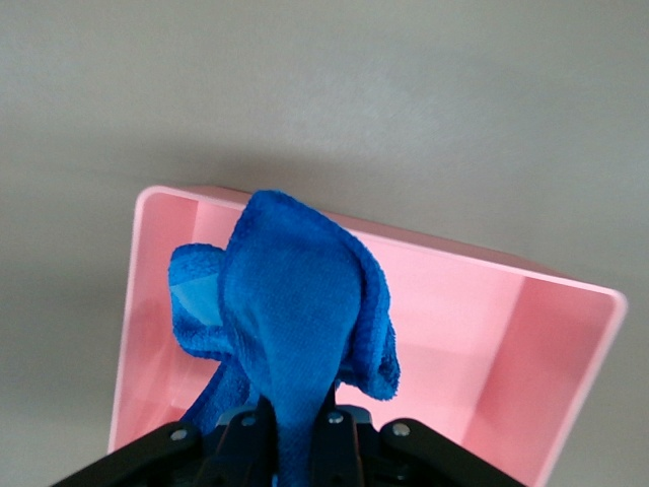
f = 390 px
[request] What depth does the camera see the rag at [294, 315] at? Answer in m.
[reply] 0.152 meters
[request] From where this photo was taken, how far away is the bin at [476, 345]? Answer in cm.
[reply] 37.1 centimeters
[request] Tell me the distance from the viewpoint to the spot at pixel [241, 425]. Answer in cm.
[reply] 11.5 centimeters
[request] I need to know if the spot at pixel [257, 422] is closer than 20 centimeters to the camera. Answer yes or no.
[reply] Yes
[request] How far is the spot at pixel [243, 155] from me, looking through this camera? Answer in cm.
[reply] 32.5 centimeters
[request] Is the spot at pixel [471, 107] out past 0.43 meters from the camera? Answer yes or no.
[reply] No
